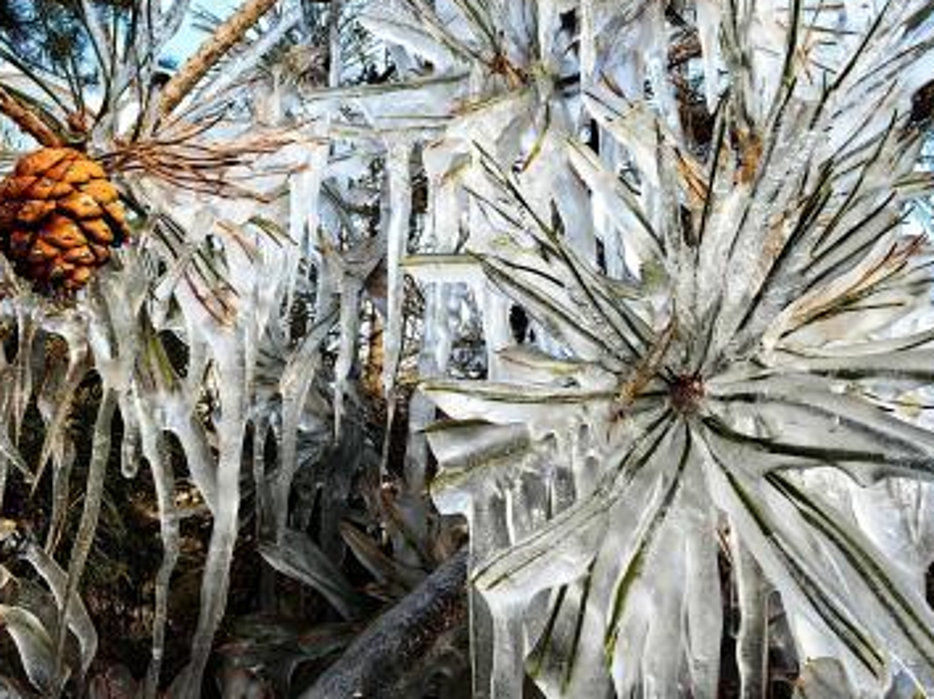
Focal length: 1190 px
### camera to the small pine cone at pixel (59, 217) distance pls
About 34.9 centimeters.

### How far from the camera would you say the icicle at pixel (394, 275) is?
About 43.3 centimeters.

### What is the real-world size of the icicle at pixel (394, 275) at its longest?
About 13.0 centimeters.

